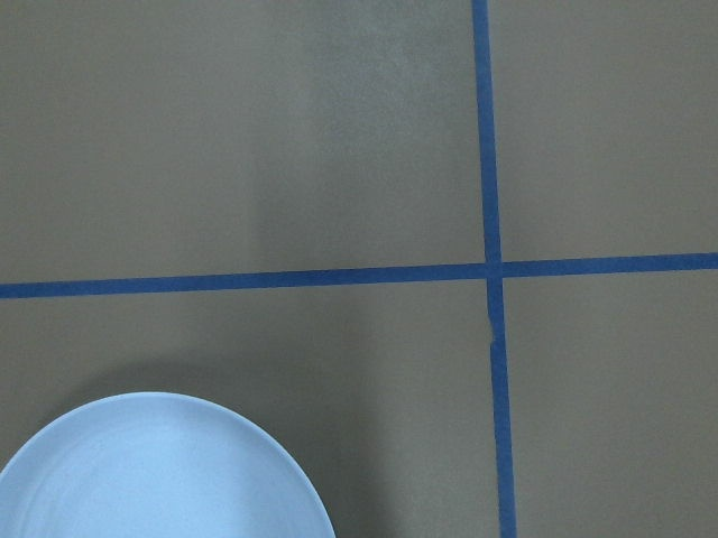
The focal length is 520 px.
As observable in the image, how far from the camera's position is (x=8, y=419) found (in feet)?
1.12

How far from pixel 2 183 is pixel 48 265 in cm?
6.6

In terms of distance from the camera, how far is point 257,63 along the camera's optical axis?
0.35m

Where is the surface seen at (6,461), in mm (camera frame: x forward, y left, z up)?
(339, 233, -128)

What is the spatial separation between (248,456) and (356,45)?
275mm

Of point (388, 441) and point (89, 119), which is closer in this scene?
point (388, 441)

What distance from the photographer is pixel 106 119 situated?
350 millimetres

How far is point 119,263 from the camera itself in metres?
0.34

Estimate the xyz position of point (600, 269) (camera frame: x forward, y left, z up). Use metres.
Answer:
(0.325, -0.152, -0.002)

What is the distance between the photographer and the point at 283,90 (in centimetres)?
34.4

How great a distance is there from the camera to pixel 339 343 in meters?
0.33

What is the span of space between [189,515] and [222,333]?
11.6 centimetres

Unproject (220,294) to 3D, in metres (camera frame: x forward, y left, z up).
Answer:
(0.338, 0.091, -0.018)

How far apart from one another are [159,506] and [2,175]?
0.24 m

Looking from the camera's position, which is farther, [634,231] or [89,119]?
[89,119]

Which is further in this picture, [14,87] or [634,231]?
[14,87]

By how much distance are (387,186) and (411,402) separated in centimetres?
13.9

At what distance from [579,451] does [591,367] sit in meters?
0.05

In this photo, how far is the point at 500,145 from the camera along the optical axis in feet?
1.09

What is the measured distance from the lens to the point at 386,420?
32.7cm

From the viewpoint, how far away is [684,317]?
0.32m
